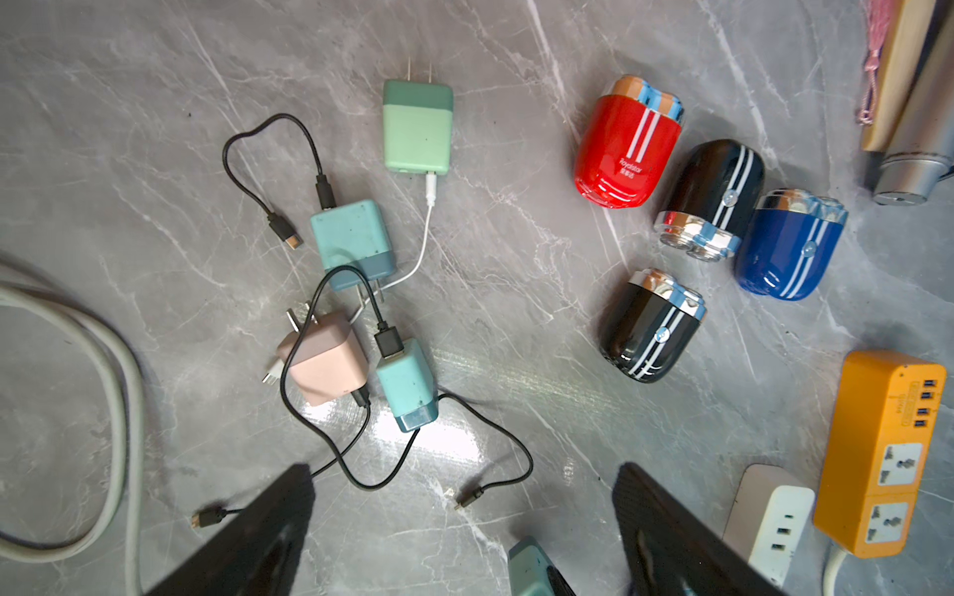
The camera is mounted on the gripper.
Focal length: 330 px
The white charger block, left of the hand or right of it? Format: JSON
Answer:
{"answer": "right"}
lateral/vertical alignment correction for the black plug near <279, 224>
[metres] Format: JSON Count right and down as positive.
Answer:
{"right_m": -0.120, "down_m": -0.028}
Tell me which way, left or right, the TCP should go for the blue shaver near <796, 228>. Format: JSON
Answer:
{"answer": "right"}
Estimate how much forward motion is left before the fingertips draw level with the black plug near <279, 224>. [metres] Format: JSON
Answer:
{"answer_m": 0.148}
